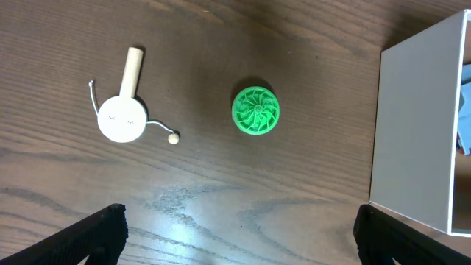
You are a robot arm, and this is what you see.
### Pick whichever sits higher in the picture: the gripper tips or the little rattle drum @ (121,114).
The little rattle drum @ (121,114).

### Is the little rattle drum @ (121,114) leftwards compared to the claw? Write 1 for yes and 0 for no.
1

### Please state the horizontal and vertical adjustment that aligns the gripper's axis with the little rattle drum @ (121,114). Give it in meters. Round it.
Left by 0.12 meters and down by 0.02 meters.

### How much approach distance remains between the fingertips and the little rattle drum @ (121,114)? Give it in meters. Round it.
0.17 meters.

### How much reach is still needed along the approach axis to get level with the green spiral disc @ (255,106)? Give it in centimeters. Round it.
17 centimeters.

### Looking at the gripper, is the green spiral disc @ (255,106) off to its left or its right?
Right.

